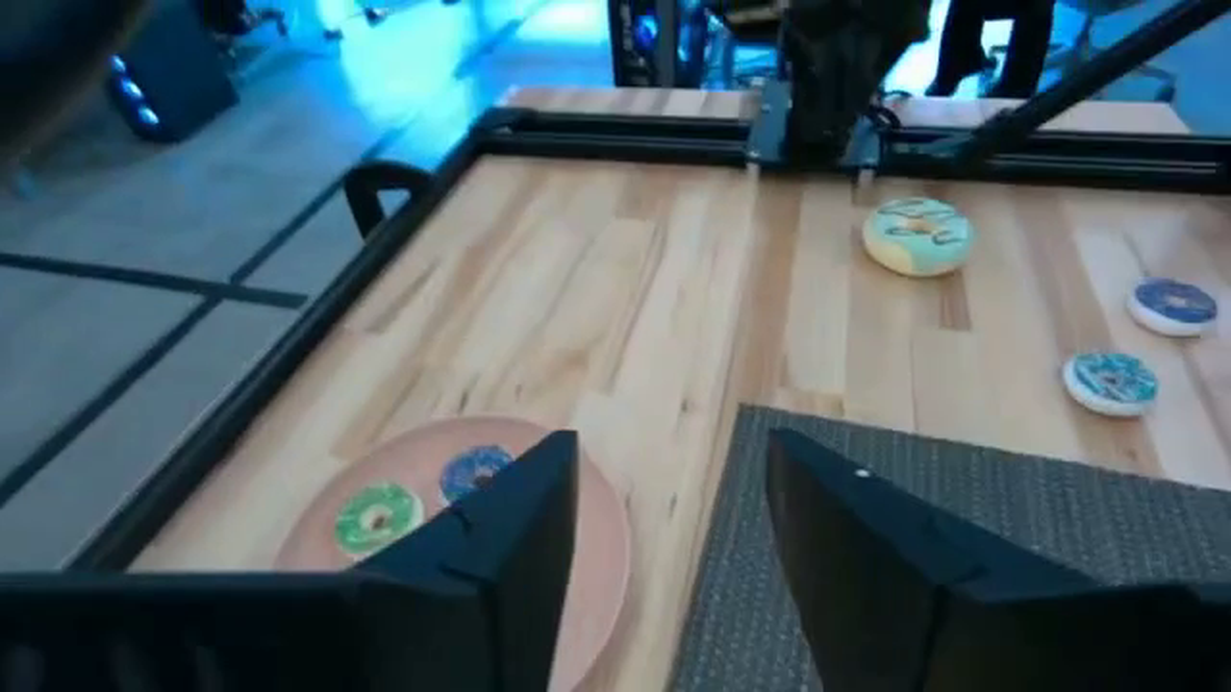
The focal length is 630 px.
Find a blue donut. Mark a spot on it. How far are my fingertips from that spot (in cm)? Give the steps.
Where the fingertips would meet: pixel (677, 462), depth ≈ 11.0 cm
Blue donut: pixel (476, 464), depth ≈ 37.6 cm
Forward = object depth - fingertip depth = 37.6 - 11.0 = 26.6 cm
Right of the fingertips ≈ -9.7 cm
Down from the fingertips ≈ 4.8 cm
Straight-line distance = √(forward² + right² + down²) = √(26.6² + (-9.7)² + 4.8²) = 28.7 cm
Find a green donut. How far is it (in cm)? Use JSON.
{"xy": [381, 512], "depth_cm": 35.5}
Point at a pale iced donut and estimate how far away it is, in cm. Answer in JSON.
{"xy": [916, 231], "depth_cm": 49.1}
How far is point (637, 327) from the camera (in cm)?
48.1
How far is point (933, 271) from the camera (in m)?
0.483
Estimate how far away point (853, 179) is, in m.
0.605
